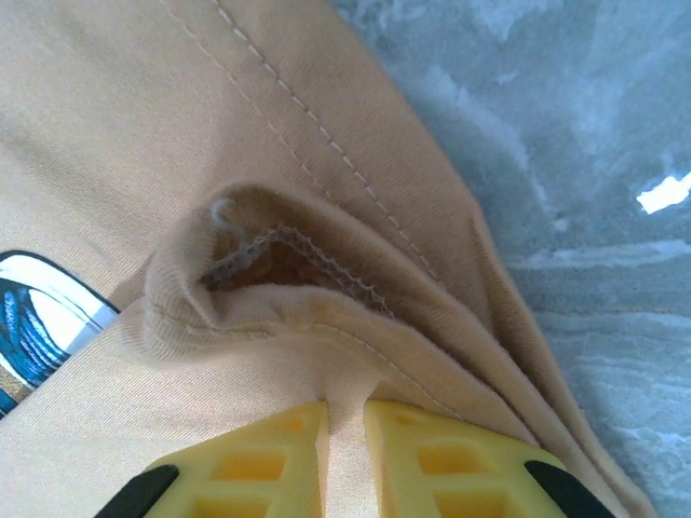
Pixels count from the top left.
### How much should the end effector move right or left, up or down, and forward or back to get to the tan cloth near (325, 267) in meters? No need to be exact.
0.00 to the left, then 0.04 up, then 0.00 back

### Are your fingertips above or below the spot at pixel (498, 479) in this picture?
above

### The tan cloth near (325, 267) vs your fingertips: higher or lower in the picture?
higher

